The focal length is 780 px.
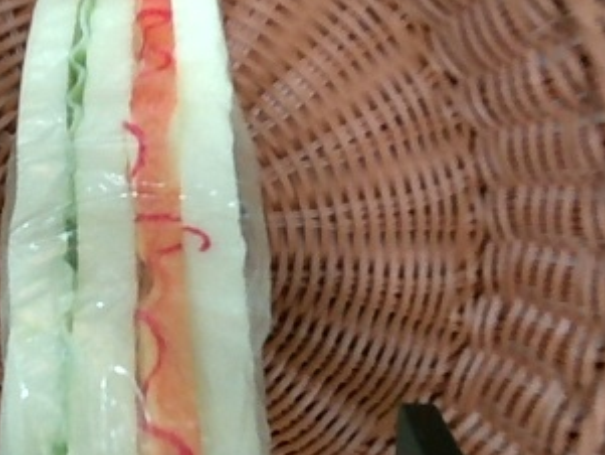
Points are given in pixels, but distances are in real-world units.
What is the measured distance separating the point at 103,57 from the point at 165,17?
18 mm

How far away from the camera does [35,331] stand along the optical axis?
0.484ft

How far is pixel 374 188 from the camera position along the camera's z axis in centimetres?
24.0

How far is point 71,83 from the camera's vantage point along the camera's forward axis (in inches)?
6.83

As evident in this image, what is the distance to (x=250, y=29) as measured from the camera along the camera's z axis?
0.223 m

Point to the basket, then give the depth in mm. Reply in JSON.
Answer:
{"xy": [467, 75], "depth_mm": 233}

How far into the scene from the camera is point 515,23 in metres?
0.207

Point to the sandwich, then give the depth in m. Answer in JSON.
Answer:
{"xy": [129, 296], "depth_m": 0.149}

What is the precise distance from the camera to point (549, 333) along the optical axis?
0.234m

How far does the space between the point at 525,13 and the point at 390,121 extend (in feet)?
0.166

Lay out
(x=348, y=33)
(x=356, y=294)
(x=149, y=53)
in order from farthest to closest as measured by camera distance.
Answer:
(x=356, y=294) → (x=348, y=33) → (x=149, y=53)

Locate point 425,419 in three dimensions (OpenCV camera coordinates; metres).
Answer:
(0.021, 0.033, 0.142)

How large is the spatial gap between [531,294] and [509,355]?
0.80 inches

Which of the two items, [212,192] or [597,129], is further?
[597,129]

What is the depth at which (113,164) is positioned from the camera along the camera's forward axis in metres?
0.161

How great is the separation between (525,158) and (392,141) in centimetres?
3.8

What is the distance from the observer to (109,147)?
0.533ft

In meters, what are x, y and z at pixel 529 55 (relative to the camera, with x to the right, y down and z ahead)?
(0.060, -0.046, 0.210)

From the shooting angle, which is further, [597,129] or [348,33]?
[348,33]
